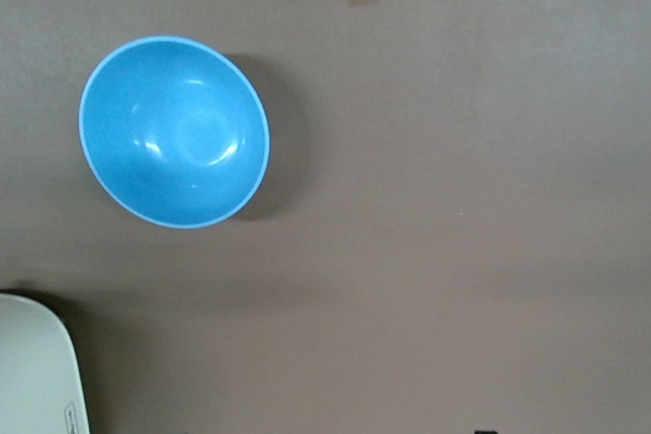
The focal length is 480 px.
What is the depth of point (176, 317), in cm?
44.9
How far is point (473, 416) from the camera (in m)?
0.495
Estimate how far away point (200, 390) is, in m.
0.475
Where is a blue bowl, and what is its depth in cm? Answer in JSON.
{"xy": [173, 131], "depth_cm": 38.9}
